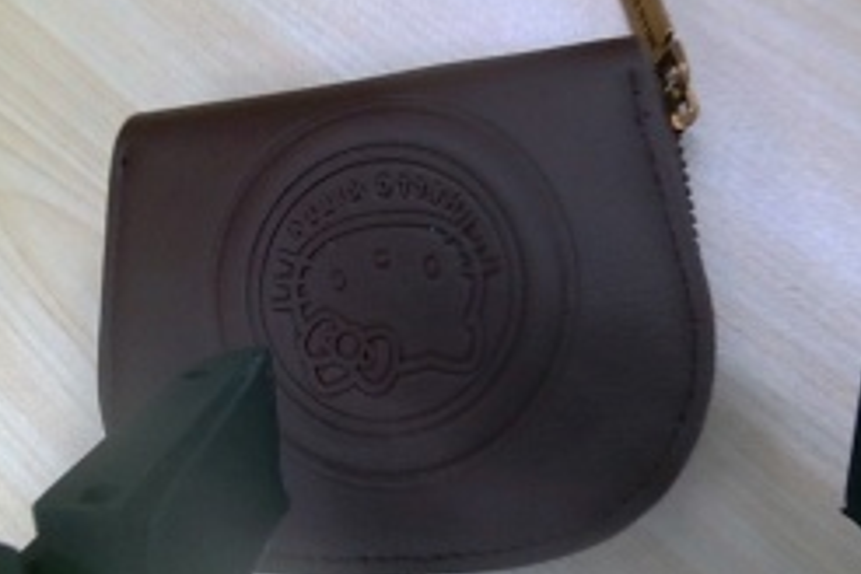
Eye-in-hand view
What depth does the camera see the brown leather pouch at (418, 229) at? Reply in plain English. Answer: 13 centimeters.
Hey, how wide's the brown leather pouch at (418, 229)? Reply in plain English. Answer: About 11 centimeters.
